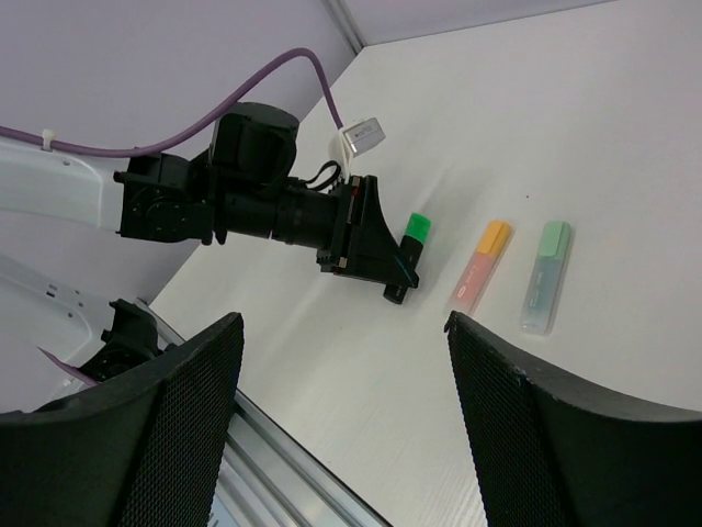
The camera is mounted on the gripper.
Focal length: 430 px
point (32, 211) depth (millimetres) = 335
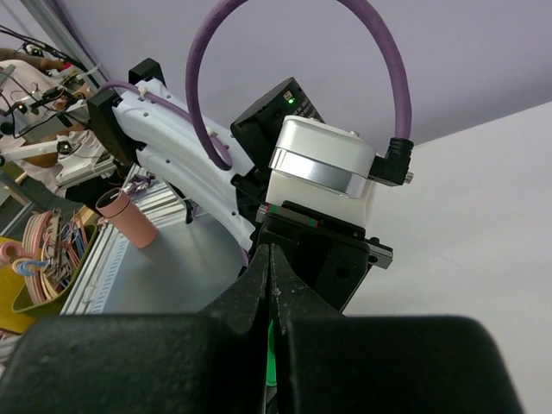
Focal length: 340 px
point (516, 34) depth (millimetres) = 580
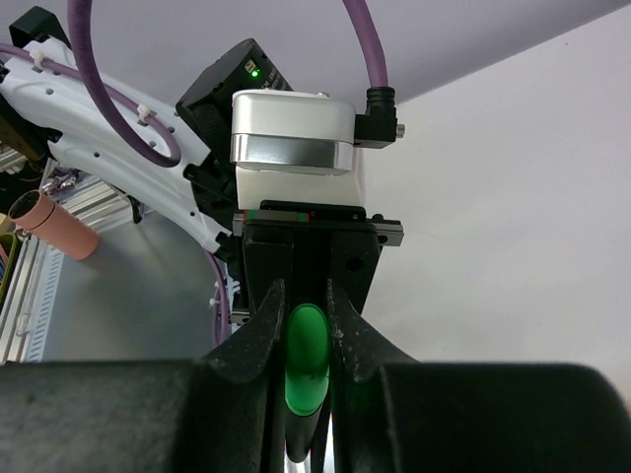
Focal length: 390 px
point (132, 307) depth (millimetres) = 622
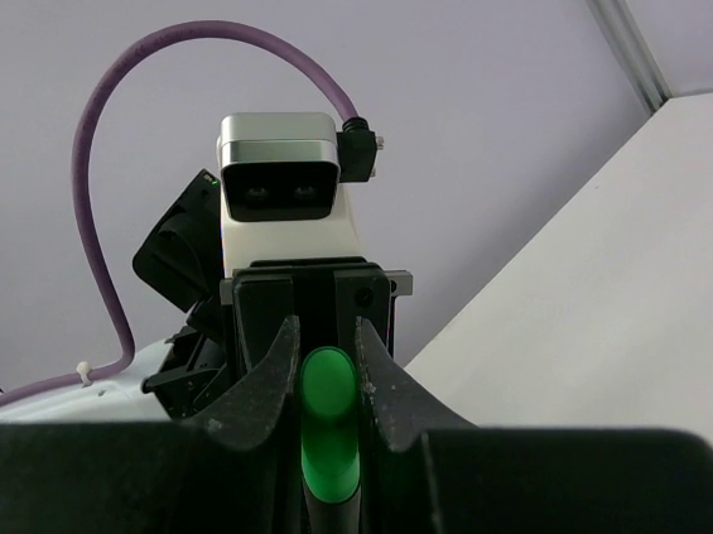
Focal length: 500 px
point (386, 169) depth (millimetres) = 708
